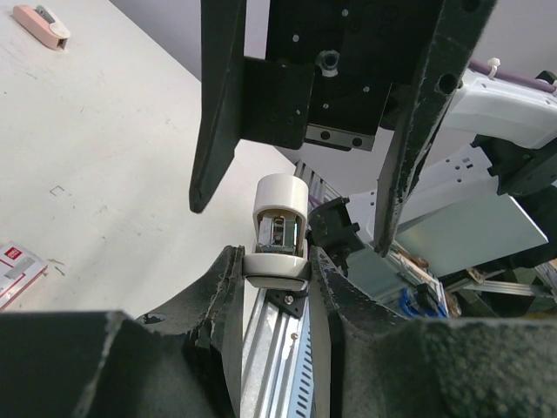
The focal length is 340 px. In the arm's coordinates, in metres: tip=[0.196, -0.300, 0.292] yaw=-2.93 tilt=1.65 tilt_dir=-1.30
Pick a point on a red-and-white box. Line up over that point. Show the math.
Red-and-white box: at (13, 271)
Going straight down, the gripper lands at: (279, 253)
Error right in the image ≈ -0.103 m
Error up in the image ≈ 0.082 m, ignoring height (the point only appears below the landing spot because of the viewpoint)
Image right, in the arm's axes = (cos(yaw), sin(yaw)) = (cos(-2.93), sin(-2.93)) = (-0.978, -0.210)
Image up, in the arm's axes = (-sin(yaw), cos(yaw)) = (0.210, -0.978)
Move = error right × image right + error up × image up = -0.103 × (-0.978, -0.210) + 0.082 × (0.210, -0.978) = (0.118, -0.059) m
Target = tip + move = (0.196, -0.300) + (0.118, -0.059) = (0.314, -0.359) m
Length of the move = √(0.118² + (-0.059)²) = 0.132 m
Lined up already (within 0.02 m)? 0.132 ≥ 0.02, so no
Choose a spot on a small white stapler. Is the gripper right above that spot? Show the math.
Small white stapler: at (276, 262)
Going straight down, the gripper lands at: (279, 253)
Error right in the image ≈ -0.011 m
Error up in the image ≈ -0.019 m
Image right, in the arm's axes = (cos(yaw), sin(yaw)) = (cos(-2.93), sin(-2.93)) = (-0.978, -0.210)
Image up, in the arm's axes = (-sin(yaw), cos(yaw)) = (0.210, -0.978)
Move = error right × image right + error up × image up = -0.011 × (-0.978, -0.210) + (-0.019) × (0.210, -0.978) = (0.007, 0.021) m
Target = tip + move = (0.196, -0.300) + (0.007, 0.021) = (0.203, -0.279) m
Length of the move = √(0.007² + 0.021²) = 0.022 m
Lined up (within 0.02 m)? 0.022 ≥ 0.02, so no
